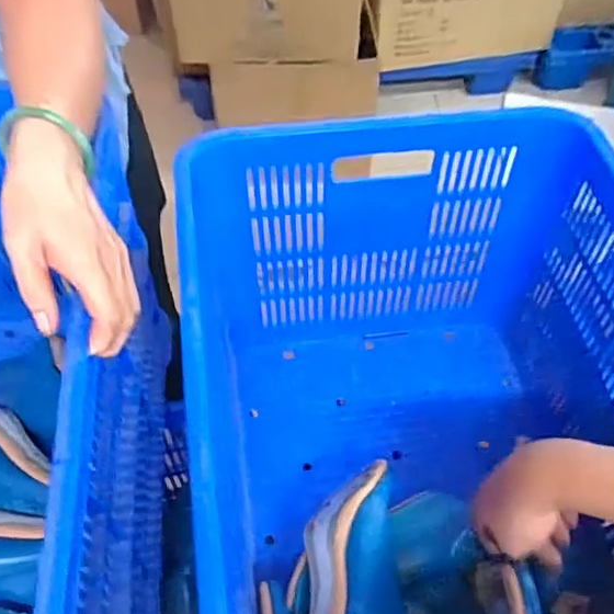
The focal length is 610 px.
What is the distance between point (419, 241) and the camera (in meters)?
0.777

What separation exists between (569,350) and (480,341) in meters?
0.170

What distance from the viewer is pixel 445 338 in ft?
2.798

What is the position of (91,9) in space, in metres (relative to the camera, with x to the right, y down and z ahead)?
(-0.170, -0.224, 0.569)

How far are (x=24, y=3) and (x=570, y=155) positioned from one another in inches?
20.39

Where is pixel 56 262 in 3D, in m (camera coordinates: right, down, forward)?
(-0.161, -0.021, 0.419)

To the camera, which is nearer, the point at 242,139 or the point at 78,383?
the point at 78,383

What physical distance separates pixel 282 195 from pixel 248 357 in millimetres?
238

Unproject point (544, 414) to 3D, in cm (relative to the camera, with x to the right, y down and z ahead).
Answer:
(30.2, 14.2, 75.1)

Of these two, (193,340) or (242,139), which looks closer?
(193,340)

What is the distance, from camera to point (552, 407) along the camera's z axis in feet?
2.410

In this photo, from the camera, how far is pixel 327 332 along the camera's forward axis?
87.2 cm

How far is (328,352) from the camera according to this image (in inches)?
33.77

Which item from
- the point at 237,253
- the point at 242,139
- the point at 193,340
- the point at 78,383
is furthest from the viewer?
the point at 237,253

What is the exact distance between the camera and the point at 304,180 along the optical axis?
0.697 metres

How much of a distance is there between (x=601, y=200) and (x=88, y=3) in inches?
19.29

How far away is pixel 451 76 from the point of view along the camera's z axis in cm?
238.4

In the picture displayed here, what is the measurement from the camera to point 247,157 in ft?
2.195

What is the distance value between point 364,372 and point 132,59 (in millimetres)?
2043

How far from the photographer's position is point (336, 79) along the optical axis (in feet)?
5.921

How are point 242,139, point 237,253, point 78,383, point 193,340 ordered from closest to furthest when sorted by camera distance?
1. point 78,383
2. point 193,340
3. point 242,139
4. point 237,253

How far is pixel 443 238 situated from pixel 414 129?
143 millimetres

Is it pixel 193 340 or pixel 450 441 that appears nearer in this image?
pixel 193 340
